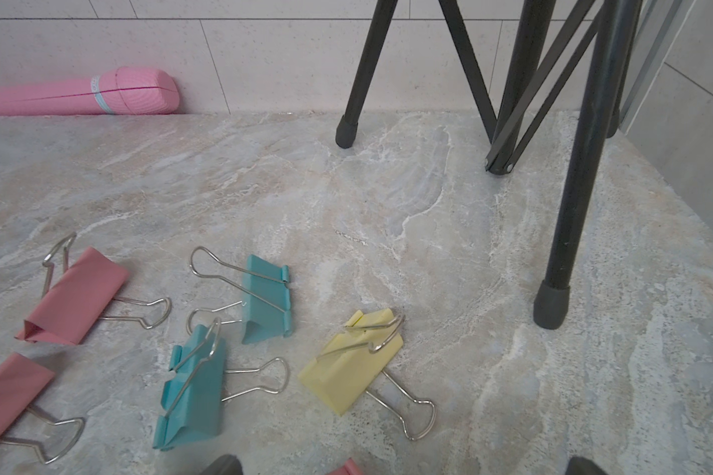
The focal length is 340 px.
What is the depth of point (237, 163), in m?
0.309
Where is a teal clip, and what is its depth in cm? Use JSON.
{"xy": [189, 421], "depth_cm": 14.9}
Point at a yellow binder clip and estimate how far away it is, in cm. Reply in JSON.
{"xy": [355, 356], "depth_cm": 16.5}
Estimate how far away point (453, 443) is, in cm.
16.3
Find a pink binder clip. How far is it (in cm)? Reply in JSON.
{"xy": [72, 304], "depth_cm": 19.0}
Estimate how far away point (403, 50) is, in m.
0.368
